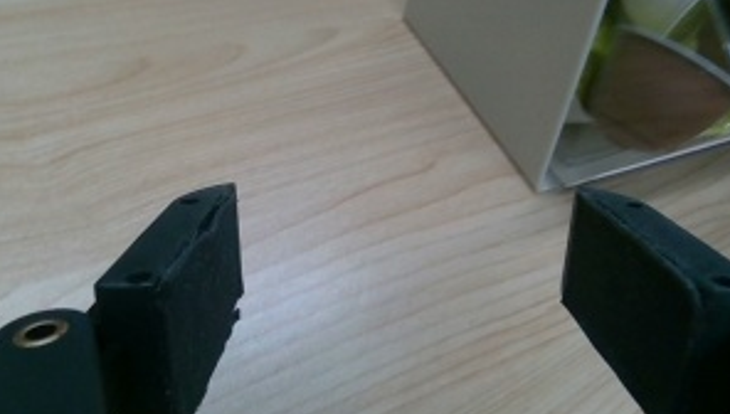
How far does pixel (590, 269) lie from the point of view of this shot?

The depth is 93mm.

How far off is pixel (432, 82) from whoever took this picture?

I'd say 257mm.

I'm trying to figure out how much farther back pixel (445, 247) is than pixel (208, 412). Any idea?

49mm behind.

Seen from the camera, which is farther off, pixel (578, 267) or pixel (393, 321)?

Pixel (393, 321).

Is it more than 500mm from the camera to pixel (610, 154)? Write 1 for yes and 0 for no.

0

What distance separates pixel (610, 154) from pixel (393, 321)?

It comes to 110mm.

